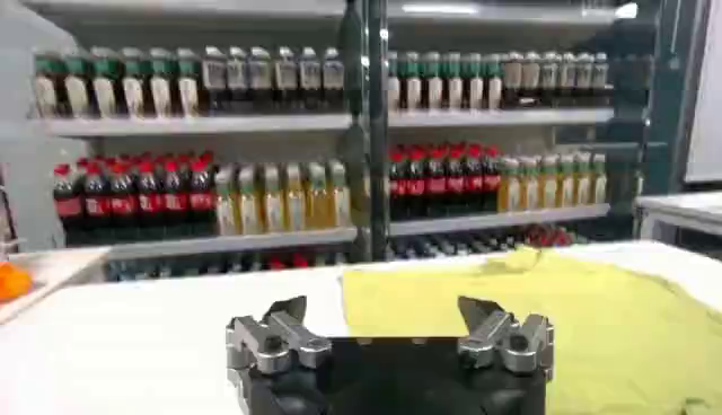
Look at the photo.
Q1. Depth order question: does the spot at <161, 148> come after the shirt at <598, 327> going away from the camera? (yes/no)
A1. yes

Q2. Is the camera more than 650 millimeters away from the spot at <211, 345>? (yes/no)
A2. no

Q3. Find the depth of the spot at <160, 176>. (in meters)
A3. 1.103 meters

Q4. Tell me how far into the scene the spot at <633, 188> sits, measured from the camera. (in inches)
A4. 52.5 inches

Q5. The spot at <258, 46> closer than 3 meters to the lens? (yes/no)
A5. yes

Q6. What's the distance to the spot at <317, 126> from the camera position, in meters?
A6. 1.146 meters

